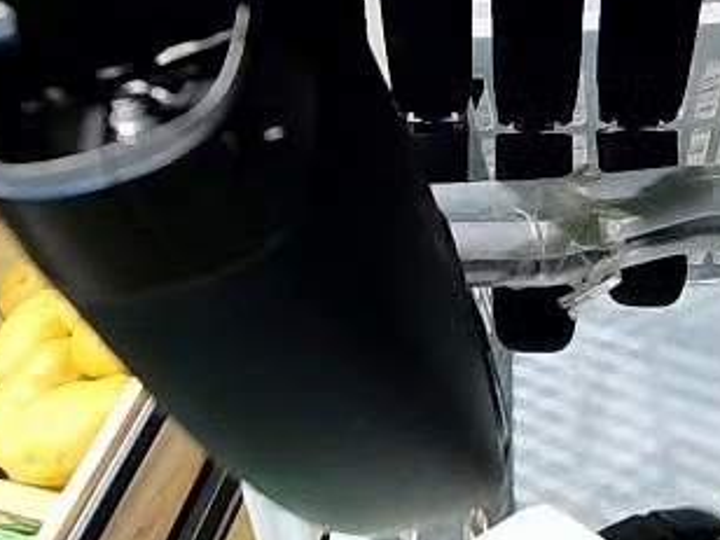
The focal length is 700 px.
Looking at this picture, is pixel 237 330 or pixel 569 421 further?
pixel 569 421

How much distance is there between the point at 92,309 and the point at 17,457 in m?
0.537

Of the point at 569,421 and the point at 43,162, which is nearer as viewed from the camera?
the point at 43,162

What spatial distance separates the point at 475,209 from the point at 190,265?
0.189 feet

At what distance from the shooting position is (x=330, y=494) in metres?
0.074

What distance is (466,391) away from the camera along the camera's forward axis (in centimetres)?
7.2

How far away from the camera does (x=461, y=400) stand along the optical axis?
0.237 feet

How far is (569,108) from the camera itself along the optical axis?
107 mm

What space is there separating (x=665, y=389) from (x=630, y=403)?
0.021m

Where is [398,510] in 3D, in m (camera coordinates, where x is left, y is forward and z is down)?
(-0.004, 0.077, 0.025)

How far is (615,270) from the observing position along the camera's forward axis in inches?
4.10

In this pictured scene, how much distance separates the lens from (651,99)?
0.336ft

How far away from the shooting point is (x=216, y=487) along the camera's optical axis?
489 millimetres

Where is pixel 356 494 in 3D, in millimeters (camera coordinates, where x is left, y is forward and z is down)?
(0, 74, 22)

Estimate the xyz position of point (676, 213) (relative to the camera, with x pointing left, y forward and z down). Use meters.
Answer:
(-0.046, 0.098, -0.008)

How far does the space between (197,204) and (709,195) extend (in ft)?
0.270

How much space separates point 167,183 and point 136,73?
14mm

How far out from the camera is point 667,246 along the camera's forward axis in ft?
0.332

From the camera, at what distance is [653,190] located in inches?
3.82

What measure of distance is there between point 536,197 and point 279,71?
0.192 ft
